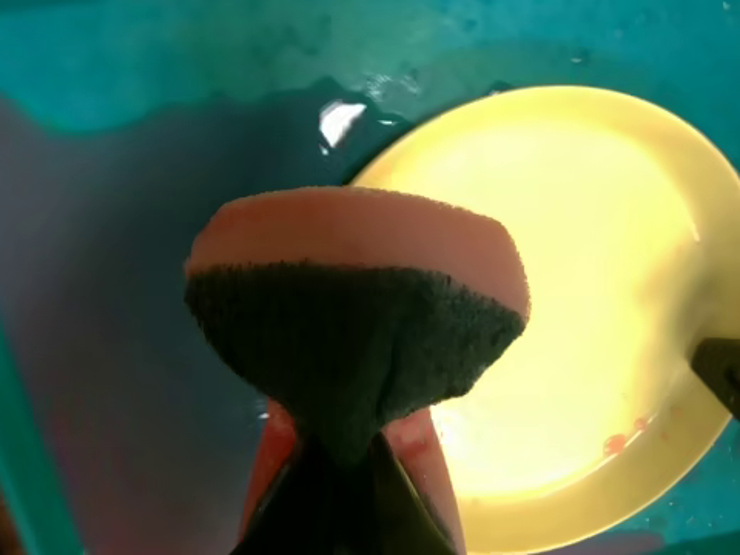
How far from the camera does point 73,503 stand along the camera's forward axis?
7.92 inches

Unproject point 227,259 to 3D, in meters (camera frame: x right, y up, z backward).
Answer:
(-0.023, 0.003, -0.080)

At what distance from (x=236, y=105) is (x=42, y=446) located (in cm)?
15.4

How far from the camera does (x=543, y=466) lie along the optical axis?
9.13 inches

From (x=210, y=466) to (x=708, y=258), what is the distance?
22.5 cm

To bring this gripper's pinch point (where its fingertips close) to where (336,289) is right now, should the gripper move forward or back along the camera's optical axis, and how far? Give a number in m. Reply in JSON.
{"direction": "back", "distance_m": 0.018}

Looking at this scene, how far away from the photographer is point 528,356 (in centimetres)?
21.4

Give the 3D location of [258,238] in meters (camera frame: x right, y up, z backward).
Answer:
(-0.018, 0.006, -0.081)

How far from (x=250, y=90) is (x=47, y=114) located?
2.72 inches

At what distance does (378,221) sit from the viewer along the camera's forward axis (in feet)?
0.268

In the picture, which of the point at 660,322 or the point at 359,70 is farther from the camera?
the point at 660,322

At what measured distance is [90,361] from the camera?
188 millimetres

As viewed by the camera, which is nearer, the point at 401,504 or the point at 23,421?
the point at 401,504

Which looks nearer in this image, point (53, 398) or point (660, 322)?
point (53, 398)

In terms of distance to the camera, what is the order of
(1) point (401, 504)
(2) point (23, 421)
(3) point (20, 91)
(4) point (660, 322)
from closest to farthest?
(1) point (401, 504) → (3) point (20, 91) → (2) point (23, 421) → (4) point (660, 322)

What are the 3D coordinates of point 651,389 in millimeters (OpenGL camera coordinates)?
(125, -50, -228)

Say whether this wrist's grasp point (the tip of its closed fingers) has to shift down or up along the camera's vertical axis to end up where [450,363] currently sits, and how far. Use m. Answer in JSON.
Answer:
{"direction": "up", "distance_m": 0.019}

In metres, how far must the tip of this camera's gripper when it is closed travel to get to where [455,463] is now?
0.144

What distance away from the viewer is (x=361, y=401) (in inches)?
3.18

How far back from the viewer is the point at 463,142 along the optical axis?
18.6cm

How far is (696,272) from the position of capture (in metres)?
0.214

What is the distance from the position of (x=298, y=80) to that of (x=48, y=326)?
129 millimetres

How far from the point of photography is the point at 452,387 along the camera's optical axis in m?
0.088

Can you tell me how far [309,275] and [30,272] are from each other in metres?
0.151

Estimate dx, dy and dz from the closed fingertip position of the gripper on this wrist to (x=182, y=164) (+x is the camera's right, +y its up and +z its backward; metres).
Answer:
(-0.061, 0.074, -0.079)

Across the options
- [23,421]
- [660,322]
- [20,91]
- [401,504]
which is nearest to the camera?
[401,504]
